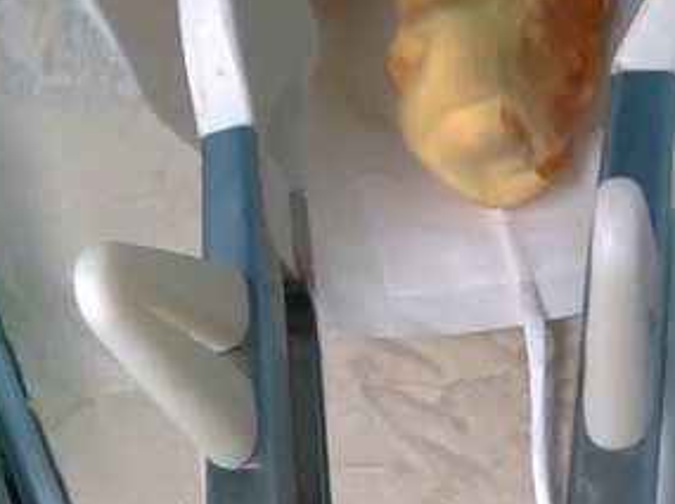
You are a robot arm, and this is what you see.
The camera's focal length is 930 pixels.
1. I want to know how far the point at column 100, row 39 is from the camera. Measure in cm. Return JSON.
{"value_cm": 33.3}
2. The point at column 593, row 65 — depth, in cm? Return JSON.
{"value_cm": 22.9}
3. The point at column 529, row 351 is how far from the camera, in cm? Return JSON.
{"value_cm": 24.5}
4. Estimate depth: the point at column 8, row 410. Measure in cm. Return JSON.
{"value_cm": 29.1}
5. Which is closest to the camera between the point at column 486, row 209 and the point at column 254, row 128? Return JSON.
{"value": "point at column 254, row 128"}
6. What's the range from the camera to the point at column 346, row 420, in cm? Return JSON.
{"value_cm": 25.6}
